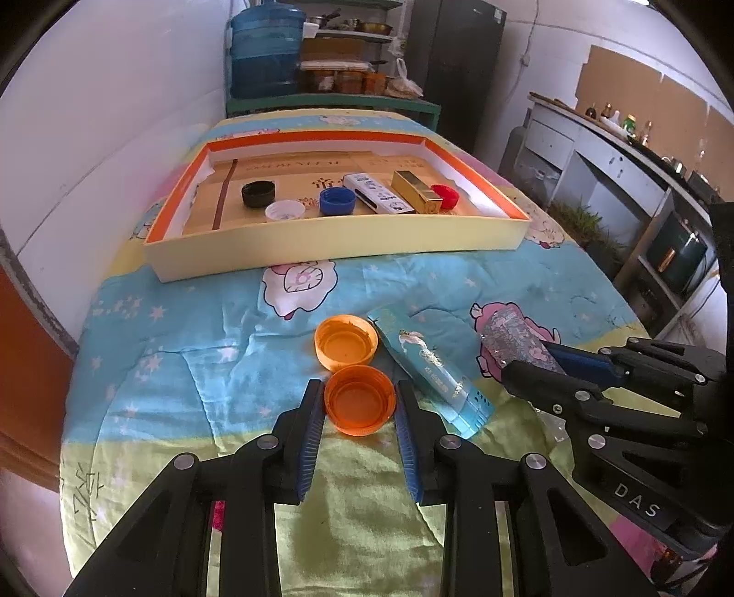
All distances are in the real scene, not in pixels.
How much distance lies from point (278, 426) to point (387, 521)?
6.1 cm

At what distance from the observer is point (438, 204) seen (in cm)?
23.6

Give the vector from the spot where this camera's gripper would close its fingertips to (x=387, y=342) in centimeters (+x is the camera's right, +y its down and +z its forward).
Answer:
(1.3, -2.1, 1.0)

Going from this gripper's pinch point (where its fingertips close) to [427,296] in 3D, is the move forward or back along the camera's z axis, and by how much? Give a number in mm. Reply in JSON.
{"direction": "forward", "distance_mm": 47}

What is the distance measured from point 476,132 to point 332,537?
253.3 centimetres

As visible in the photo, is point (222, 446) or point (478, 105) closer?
point (222, 446)

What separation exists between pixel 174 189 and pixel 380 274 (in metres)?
0.19

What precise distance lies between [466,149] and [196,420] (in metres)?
2.50

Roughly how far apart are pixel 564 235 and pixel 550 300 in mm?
167

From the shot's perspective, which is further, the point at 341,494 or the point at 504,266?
the point at 504,266

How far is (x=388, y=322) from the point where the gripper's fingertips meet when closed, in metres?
0.04

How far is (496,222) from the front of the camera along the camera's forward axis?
0.654 ft

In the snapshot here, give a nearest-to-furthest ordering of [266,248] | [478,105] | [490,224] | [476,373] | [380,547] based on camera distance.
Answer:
[380,547] < [476,373] < [266,248] < [490,224] < [478,105]

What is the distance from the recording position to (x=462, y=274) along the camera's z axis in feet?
0.63

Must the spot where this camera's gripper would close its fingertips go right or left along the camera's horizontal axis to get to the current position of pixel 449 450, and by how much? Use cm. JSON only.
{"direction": "right", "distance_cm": 2.6}

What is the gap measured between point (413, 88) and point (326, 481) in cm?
123.4

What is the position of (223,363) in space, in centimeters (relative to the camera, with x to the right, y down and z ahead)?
(-7.0, 2.5, 13.0)

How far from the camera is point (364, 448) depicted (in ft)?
0.38

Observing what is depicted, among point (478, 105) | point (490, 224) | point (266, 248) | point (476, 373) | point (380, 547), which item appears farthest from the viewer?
point (478, 105)

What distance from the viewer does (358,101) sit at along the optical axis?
81.5cm

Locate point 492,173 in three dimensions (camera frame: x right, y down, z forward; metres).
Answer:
(0.212, -0.230, 0.385)

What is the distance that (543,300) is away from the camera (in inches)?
7.55

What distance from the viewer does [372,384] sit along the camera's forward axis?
124mm

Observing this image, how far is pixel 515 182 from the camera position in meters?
1.33

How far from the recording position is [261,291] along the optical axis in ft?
0.54

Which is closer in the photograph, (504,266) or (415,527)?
(415,527)

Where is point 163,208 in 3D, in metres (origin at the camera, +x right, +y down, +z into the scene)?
(-0.147, -0.079, 0.162)
